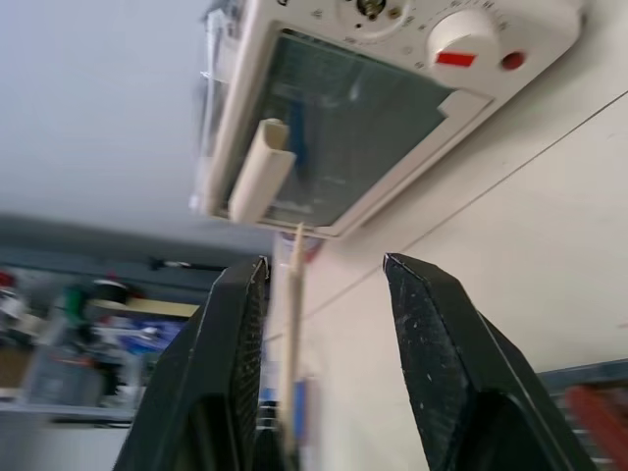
Along the camera's viewing axis, the point at x=233, y=98 is 27cm out.
Taking depth into account, the point at x=473, y=78 and the point at x=456, y=314 are 22cm apart.
Given the point at x=411, y=148 and the point at x=303, y=198, the farther one from the lens is the point at x=303, y=198.
